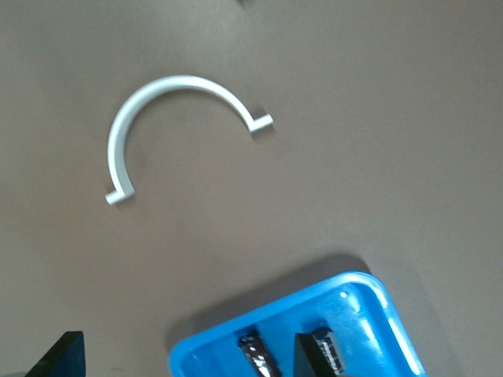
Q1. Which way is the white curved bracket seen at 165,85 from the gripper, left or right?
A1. left

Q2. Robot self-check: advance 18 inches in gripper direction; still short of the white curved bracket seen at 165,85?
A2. no

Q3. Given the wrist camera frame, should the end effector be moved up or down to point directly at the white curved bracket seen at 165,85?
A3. up

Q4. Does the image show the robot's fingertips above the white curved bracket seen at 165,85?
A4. no

